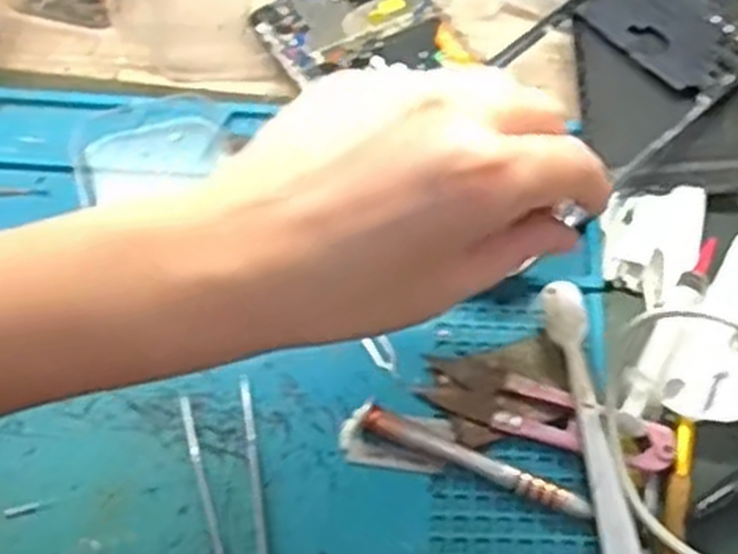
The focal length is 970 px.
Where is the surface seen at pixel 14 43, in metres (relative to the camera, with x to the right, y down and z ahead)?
(-0.163, -0.109, 0.475)

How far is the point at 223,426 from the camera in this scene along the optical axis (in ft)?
1.228

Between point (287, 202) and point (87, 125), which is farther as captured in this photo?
point (87, 125)

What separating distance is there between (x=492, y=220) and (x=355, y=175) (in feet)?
0.142

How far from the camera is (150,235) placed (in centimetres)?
27.2

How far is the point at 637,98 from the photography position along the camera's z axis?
433mm

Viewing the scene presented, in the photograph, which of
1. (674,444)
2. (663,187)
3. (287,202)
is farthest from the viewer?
(663,187)

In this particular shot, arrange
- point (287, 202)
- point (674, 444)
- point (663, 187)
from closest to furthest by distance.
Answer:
point (287, 202) < point (674, 444) < point (663, 187)

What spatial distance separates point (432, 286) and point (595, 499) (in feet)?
0.353

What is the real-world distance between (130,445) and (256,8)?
209mm

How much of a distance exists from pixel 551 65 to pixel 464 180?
0.218m

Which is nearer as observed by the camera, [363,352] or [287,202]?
[287,202]

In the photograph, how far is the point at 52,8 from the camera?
48.4cm

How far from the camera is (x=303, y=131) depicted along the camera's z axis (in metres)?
0.298

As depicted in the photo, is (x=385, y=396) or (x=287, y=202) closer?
(x=287, y=202)

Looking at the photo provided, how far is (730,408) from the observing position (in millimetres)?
369

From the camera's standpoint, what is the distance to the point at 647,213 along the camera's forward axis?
412 millimetres

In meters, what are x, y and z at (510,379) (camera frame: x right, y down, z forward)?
(0.055, 0.040, 0.374)

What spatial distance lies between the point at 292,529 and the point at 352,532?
2.1 centimetres

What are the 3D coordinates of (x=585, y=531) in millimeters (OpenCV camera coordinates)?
(79, 93, 347)

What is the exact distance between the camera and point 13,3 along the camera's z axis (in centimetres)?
48.6

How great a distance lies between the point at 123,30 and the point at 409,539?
0.272 metres

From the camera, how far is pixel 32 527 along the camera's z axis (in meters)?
0.357
